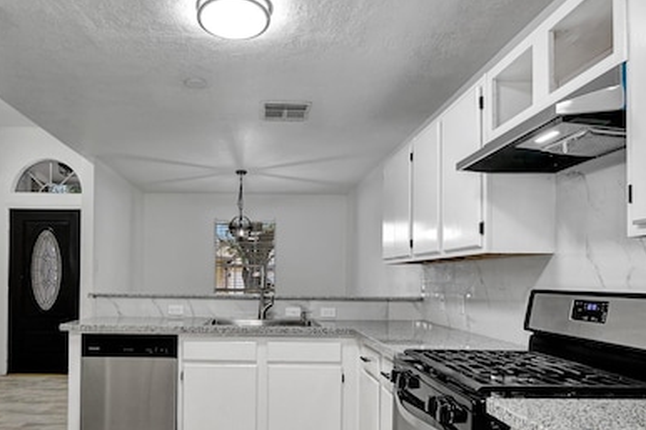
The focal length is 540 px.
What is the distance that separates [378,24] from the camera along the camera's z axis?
8.39 feet

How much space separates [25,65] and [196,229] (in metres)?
4.82

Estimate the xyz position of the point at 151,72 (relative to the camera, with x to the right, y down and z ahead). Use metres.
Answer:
(-0.98, -0.80, 3.02)

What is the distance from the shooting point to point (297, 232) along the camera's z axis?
783 centimetres

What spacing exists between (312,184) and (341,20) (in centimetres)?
435

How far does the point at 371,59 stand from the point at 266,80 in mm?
637

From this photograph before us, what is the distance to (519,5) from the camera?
2.43 meters

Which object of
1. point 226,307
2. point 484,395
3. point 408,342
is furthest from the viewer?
point 226,307

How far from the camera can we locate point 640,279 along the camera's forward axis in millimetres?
1935

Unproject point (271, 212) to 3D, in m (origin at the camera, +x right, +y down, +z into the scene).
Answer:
(-0.77, -0.02, 7.78)

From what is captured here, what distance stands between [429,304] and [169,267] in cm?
461

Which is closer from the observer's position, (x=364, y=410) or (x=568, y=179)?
(x=568, y=179)

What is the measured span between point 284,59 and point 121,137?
2.09m

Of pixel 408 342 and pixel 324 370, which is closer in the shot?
pixel 408 342

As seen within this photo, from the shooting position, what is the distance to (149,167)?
18.5 ft

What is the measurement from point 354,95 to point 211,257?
184 inches

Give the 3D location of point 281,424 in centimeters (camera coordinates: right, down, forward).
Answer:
(-27, 133, 326)

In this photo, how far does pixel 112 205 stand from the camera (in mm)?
5710

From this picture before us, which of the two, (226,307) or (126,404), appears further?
(226,307)

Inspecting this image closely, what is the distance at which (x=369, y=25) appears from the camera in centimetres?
257

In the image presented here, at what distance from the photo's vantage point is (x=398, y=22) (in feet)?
8.35

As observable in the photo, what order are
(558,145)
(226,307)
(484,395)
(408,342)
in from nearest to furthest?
1. (484,395)
2. (558,145)
3. (408,342)
4. (226,307)

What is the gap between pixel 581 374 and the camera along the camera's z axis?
170cm
